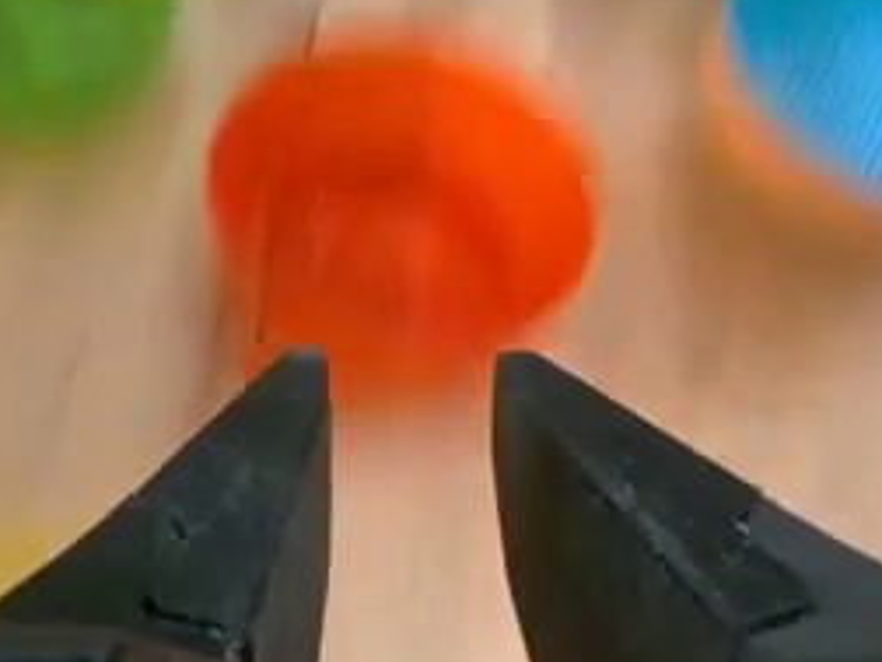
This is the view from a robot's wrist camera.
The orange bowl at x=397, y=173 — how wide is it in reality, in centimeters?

roughly 11.6 cm

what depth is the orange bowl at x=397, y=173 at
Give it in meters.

roughly 0.391 m

